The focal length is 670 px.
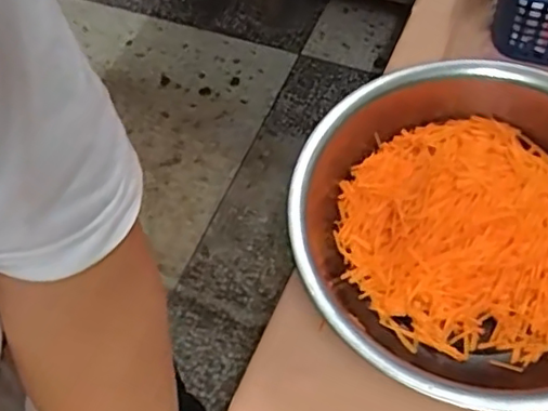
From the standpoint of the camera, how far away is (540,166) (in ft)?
2.323

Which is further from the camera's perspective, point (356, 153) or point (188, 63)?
point (188, 63)

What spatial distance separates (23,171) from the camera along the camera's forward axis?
0.971 feet

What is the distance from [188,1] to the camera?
6.158 feet

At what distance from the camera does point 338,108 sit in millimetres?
684

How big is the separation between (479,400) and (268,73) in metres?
1.281

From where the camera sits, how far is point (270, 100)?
5.484ft

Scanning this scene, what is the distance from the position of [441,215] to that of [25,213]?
1.470 feet

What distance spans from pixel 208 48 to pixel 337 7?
0.362 metres

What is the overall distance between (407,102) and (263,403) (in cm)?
36.0

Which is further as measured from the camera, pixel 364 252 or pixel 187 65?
pixel 187 65

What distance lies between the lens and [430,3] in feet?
3.125

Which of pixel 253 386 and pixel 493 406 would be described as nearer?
pixel 493 406

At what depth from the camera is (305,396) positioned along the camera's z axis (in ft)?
2.166

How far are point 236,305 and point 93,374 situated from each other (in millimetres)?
1067

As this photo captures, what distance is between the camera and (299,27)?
177.0 centimetres

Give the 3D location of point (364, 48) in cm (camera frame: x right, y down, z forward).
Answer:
(24.0, -41.9, 173.5)

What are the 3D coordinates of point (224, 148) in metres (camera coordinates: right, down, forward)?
(-0.118, -0.138, 1.614)

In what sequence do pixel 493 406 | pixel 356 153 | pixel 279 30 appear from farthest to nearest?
pixel 279 30 → pixel 356 153 → pixel 493 406

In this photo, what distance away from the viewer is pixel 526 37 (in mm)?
791

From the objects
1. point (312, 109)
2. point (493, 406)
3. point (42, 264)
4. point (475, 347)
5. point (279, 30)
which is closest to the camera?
point (42, 264)

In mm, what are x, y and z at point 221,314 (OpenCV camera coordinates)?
(-108, 225, 1419)

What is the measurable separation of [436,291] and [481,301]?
0.141 feet
